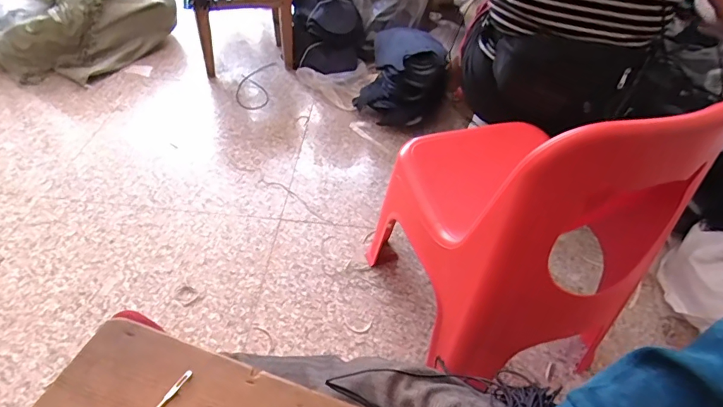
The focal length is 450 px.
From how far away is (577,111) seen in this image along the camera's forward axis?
0.91m

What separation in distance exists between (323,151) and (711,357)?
44.48 inches

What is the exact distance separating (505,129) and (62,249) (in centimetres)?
99.3

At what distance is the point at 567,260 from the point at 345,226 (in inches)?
21.05

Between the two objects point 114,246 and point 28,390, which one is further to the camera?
point 114,246

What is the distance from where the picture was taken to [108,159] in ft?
4.09

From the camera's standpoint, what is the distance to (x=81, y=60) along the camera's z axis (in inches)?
59.65

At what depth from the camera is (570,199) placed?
530 millimetres

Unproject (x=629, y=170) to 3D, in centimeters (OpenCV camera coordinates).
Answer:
(29.0, -3.6, 48.9)

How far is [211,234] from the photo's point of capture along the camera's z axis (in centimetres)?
107.5

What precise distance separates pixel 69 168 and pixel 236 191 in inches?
18.20

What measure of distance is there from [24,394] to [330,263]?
606 mm

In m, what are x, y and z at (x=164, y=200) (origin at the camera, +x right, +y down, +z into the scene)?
(-0.501, -0.007, 1.150)

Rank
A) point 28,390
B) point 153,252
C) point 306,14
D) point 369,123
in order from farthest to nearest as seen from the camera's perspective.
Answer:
point 306,14, point 369,123, point 153,252, point 28,390

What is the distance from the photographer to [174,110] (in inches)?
57.36

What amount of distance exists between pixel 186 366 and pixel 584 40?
2.797ft

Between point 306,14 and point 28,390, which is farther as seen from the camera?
point 306,14

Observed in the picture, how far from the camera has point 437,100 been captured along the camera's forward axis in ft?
4.63

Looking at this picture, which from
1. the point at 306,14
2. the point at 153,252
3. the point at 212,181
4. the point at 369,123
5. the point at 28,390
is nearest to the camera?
the point at 28,390

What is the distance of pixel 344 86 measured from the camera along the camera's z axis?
1577 mm

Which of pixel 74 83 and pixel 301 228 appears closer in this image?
pixel 301 228

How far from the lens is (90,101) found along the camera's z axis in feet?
4.75

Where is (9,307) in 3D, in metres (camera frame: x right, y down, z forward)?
(-0.707, 0.209, 0.908)
